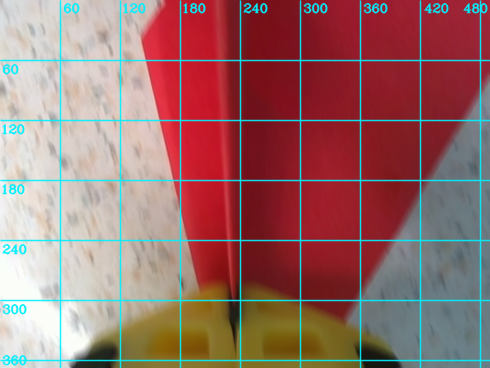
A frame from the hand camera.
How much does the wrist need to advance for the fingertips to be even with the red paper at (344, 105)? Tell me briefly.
The red paper at (344, 105): 4.0cm.
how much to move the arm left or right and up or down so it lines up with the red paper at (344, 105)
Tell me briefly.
Adjust 3.2cm right and 3.9cm up.
